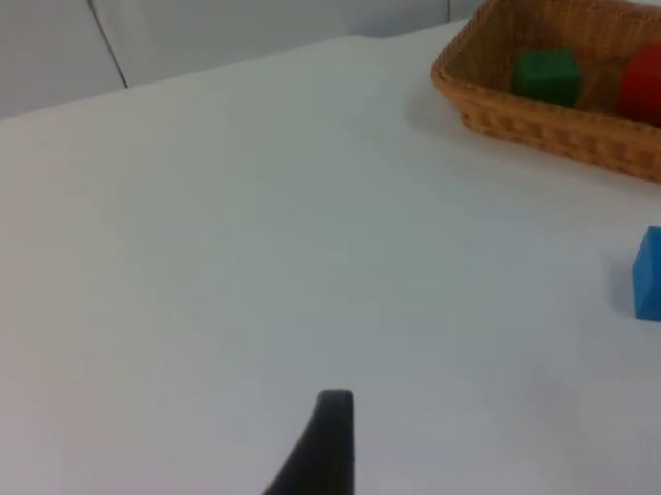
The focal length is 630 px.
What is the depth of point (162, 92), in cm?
72.9
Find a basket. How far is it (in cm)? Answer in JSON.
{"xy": [604, 31], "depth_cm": 63.8}
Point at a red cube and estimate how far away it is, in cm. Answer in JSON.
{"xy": [638, 102], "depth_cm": 57.3}
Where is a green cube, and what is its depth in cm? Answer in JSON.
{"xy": [547, 74], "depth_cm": 56.5}
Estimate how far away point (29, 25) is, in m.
0.659
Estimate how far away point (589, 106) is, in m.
0.613
